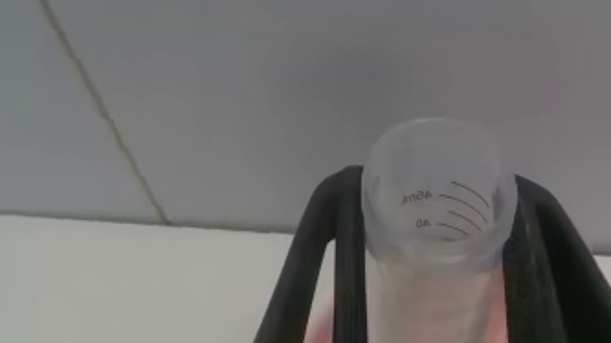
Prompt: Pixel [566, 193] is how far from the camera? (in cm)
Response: It's 31.4 cm away.

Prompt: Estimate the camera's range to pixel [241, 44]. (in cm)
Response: Somewhere near 29.7 cm.

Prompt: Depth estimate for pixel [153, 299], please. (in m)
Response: About 0.378 m from the camera.

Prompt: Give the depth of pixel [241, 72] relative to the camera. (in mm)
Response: Approximately 309 mm.

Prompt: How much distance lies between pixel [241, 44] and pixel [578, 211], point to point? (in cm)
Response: I get 20.4 cm.

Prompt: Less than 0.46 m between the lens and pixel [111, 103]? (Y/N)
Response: Y

